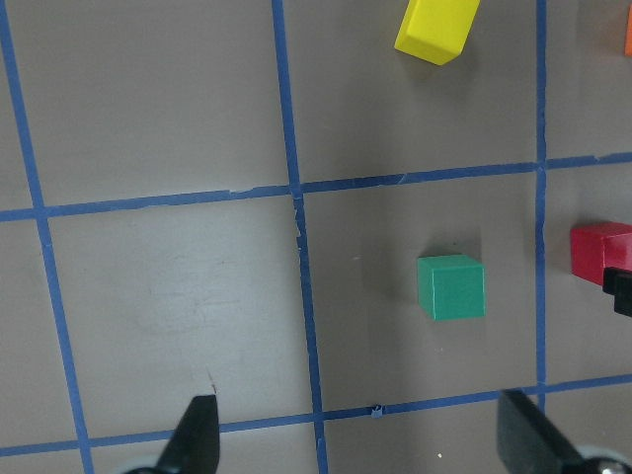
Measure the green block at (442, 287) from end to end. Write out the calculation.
Physical size ≈ 6.0 cm
Endpoints: (419, 288), (484, 286)
Apparent size = sqrt((484 - 419)^2 + (288 - 286)^2) = 65 px
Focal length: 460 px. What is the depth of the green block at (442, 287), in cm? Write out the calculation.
Distance = focal length * physical size / apparent size = 460 * 6.0 / 65 = 42.5 cm
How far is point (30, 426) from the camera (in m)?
0.458
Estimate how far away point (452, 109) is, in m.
0.434
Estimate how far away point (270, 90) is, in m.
0.419
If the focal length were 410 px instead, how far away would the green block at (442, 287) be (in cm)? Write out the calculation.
Distance = focal length * physical size / apparent size = 410 * 6.0 / 65 = 37.8 cm
